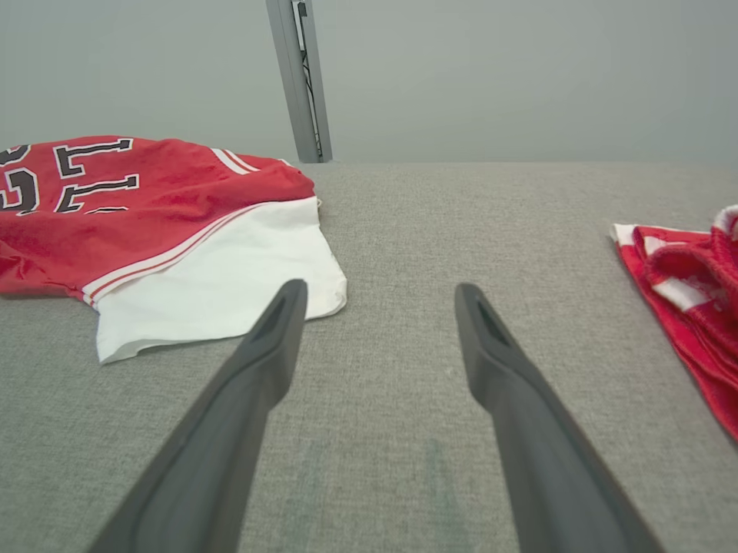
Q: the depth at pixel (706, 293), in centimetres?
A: About 17.9 cm
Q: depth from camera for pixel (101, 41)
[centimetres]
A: About 59.5 cm
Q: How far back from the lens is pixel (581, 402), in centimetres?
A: About 15.8 cm
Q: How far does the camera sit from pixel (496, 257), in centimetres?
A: About 23.4 cm
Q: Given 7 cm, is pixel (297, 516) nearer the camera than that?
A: No
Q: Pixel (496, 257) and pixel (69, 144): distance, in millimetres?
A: About 339 mm
